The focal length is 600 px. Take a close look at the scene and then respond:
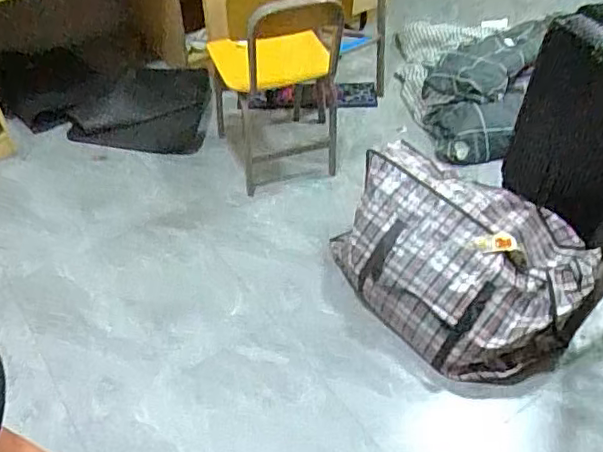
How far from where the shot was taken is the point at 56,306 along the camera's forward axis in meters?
1.717

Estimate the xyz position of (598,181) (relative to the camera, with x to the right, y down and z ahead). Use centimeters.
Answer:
(86.2, -12.9, 175.7)

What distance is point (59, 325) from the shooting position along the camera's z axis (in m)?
1.678

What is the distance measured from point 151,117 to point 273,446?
62.12 inches

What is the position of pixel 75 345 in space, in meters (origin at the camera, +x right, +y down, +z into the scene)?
(-0.628, 0.332, 1.640)

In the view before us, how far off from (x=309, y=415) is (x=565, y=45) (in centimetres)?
126.2

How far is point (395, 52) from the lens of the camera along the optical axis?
2562 millimetres

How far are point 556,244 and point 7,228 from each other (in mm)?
1645

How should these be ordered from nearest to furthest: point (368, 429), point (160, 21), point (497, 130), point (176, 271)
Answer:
point (368, 429) → point (176, 271) → point (497, 130) → point (160, 21)

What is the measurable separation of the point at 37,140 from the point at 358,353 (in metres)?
1.475

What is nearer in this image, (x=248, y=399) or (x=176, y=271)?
(x=248, y=399)

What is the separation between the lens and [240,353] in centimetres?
160.2

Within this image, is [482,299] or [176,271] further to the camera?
[176,271]

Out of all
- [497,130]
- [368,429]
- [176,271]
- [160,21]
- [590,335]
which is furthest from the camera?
[160,21]

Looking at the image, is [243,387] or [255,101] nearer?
[243,387]

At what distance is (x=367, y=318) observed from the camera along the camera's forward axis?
1.716 meters

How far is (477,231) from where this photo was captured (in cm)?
154.1

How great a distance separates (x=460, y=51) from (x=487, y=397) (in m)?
1.338

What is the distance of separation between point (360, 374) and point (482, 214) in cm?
52.9

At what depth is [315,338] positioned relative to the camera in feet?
5.465

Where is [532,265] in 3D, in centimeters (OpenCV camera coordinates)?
(59.1, 10.1, 154.3)

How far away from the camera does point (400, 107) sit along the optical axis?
2367 mm

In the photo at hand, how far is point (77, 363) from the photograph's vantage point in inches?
63.18
